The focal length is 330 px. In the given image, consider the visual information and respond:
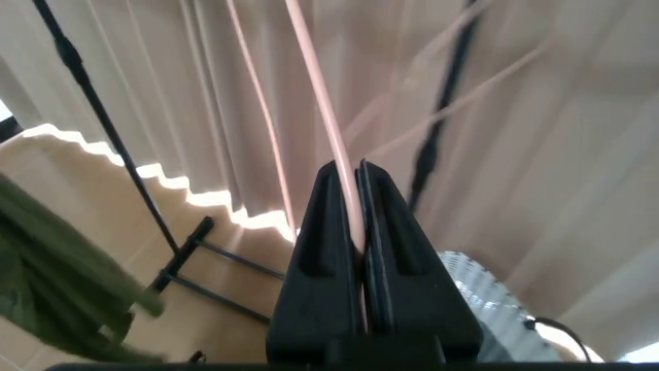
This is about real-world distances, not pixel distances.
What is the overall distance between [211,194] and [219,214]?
0.308ft

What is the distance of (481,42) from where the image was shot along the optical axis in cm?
62.0

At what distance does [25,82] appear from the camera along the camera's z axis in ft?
3.949

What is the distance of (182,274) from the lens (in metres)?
1.127

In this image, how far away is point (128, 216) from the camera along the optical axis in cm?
126.1

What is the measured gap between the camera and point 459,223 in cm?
100.5

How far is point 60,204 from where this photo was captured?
1297mm

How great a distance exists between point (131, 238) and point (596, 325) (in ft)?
5.269

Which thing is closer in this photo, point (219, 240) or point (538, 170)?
point (538, 170)

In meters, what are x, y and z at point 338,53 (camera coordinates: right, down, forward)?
(0.019, -0.296, 0.735)

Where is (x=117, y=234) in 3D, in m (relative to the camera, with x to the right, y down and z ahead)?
(-0.775, 0.172, 1.213)

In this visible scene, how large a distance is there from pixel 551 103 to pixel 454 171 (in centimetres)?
27.1

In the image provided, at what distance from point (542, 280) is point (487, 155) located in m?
0.541

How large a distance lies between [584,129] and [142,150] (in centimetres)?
137.7

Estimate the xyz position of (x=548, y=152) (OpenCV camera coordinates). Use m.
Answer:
(0.485, -0.079, 0.737)

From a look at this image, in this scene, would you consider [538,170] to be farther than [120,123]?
No

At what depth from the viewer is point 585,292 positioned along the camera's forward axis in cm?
100.7

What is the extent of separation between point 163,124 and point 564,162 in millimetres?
1170

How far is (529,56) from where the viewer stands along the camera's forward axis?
616 mm

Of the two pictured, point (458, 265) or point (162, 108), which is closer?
point (458, 265)

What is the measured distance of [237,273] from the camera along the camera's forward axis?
112.9 centimetres

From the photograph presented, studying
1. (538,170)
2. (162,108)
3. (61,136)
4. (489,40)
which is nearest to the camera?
(489,40)

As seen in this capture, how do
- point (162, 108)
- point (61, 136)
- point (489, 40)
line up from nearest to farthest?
point (489, 40) → point (162, 108) → point (61, 136)
